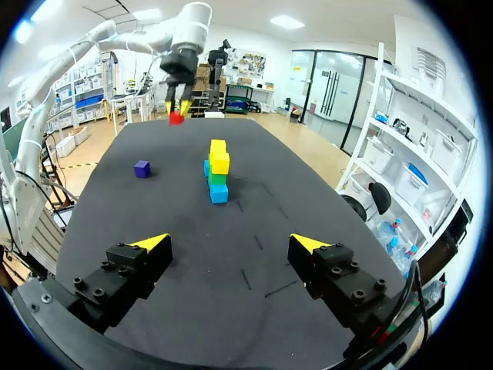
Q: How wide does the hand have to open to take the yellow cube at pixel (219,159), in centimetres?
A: 4 centimetres
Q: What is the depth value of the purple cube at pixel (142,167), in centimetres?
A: Depth: 34 centimetres.
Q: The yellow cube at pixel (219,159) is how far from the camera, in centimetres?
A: About 29 centimetres from the camera.
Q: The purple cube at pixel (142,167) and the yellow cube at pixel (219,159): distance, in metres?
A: Looks like 0.20 metres.
